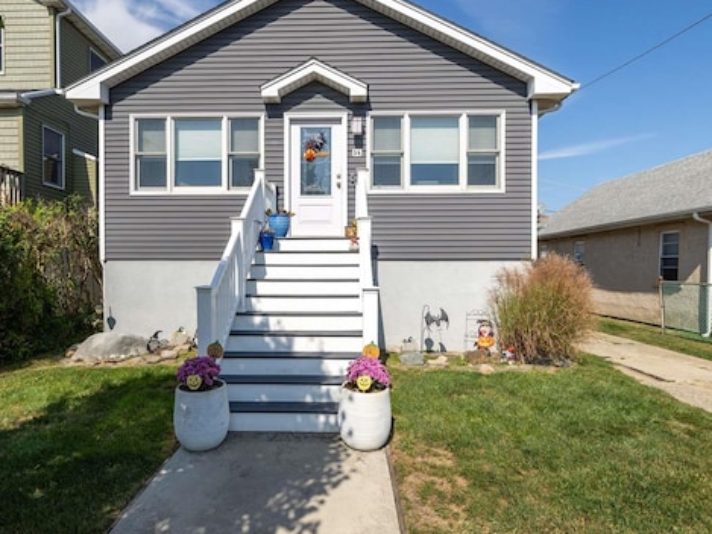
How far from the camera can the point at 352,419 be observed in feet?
14.3

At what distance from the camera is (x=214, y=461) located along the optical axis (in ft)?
13.2

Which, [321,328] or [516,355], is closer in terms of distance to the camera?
[321,328]

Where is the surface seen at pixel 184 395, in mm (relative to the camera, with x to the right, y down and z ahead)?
(-1687, 1258, 4218)

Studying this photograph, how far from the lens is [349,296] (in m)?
6.59

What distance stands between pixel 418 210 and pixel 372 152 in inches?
56.4

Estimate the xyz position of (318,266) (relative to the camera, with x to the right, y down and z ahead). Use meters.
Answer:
(-0.64, -0.01, 7.30)

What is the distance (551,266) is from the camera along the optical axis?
26.0 ft

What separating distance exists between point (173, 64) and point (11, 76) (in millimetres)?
6826

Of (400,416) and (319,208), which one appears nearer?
(400,416)

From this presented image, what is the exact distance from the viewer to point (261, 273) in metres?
7.11

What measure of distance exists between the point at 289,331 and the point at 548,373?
4156mm

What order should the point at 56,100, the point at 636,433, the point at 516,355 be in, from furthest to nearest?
the point at 56,100 > the point at 516,355 > the point at 636,433

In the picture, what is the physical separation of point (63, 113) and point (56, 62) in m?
1.52

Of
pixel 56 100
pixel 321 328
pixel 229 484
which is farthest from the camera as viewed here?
pixel 56 100

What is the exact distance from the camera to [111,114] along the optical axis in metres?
8.39

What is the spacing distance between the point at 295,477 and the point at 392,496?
85 centimetres

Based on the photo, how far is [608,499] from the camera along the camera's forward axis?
3558mm

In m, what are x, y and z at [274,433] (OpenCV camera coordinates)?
(-0.89, 1.79, 4.69)

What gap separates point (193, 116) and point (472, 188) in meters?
5.65

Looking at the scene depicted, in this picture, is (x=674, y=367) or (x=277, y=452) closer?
(x=277, y=452)

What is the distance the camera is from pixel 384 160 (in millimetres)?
8706

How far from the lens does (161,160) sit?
338 inches
